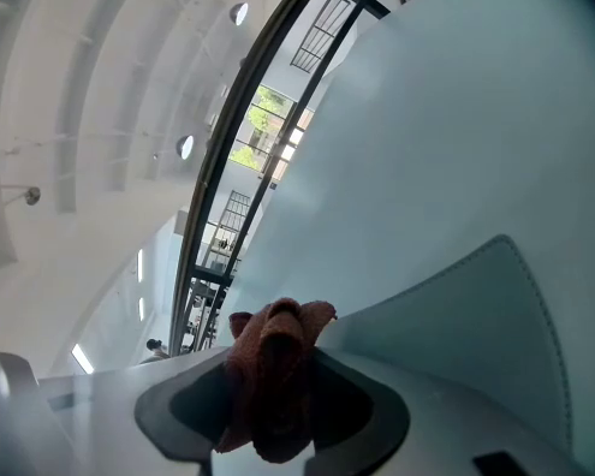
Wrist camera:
Locate the cloth and estimate the distance from the camera (millimetres).
(272, 379), 54 mm
What is the distance between the camera and point (337, 323)? (Unit: millimetres) Leave out the unit.
129
